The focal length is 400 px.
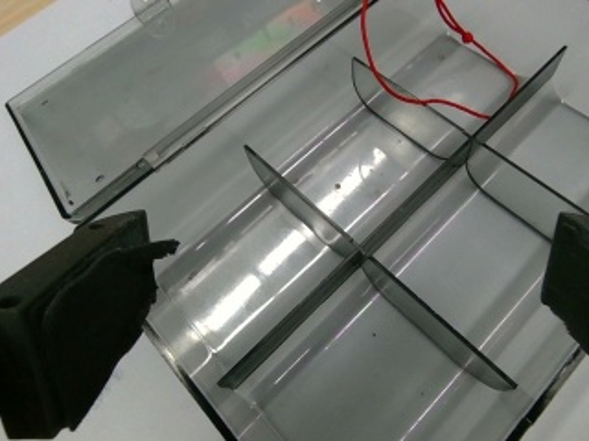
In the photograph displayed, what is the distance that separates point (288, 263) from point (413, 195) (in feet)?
0.18

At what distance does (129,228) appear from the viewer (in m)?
0.08

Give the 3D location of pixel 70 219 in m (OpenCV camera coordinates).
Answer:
(-0.067, 0.000, 0.123)

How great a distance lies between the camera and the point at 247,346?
0.475ft

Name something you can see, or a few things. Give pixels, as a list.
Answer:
- red string (398, 96)

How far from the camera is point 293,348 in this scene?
142 millimetres

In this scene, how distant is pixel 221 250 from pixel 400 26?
5.66 inches

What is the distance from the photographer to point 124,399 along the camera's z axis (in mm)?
144

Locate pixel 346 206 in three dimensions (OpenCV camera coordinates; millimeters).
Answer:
(22, -6, 162)

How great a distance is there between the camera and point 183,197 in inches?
6.88

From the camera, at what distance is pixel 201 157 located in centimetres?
18.3

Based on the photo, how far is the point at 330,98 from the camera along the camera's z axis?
18.6 centimetres

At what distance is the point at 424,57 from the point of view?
0.19m

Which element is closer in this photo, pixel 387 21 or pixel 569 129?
pixel 569 129

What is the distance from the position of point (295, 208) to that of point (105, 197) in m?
0.07

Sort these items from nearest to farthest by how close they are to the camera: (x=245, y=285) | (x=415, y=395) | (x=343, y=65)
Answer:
(x=415, y=395) < (x=245, y=285) < (x=343, y=65)

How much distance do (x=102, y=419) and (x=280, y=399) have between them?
2.50 inches
